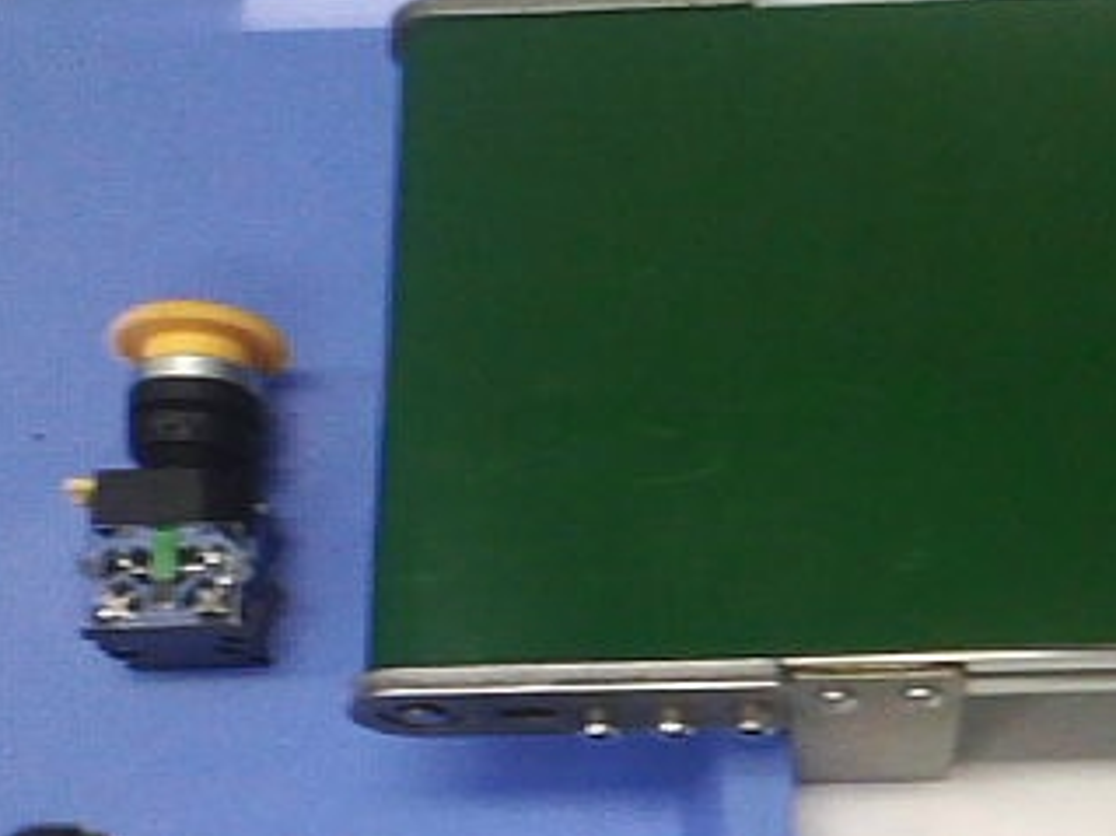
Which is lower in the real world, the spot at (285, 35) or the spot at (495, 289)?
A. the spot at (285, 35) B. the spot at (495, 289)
A
